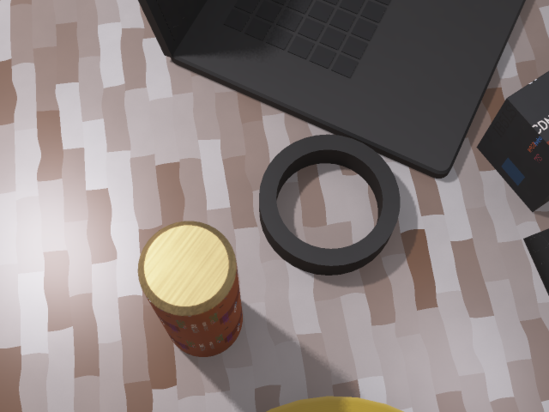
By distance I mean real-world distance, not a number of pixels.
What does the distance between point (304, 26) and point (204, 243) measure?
0.859ft

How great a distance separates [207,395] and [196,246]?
0.484ft

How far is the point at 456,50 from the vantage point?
59.0 cm

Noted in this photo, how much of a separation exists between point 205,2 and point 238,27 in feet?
0.121

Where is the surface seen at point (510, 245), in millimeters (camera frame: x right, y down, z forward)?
(173, 29, 544)

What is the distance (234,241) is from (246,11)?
0.192 metres

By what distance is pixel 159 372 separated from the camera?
1.664ft

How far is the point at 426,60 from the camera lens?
0.586 metres

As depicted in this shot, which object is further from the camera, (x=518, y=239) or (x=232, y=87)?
(x=232, y=87)

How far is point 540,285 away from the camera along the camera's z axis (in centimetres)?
53.3

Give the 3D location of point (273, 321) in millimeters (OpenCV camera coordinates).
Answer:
(-1, 81, 521)

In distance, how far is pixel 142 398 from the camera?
0.501m

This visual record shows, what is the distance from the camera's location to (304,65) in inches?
22.94

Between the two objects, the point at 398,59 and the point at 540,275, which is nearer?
the point at 540,275

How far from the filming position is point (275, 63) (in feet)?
1.913

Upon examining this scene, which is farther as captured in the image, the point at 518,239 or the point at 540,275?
the point at 518,239

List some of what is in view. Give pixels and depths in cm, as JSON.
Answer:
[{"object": "can", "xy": [193, 287], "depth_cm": 39.1}]

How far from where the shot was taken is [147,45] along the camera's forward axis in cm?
60.1
